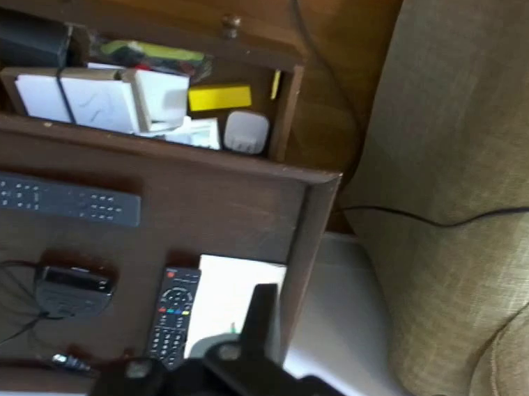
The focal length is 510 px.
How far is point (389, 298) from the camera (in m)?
1.01
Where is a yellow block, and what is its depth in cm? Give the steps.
Pixel: (212, 97)
Edge pixels: (188, 99), (250, 94)
Apparent size = sqrt((250 - 188)^2 + (99 - 94)^2) = 62 px
Real size: about 8.3 cm
Depth = focal length * real size / apparent size = 510 * 8.3 / 62 = 68.3 cm
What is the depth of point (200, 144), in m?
0.70
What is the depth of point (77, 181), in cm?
63.0
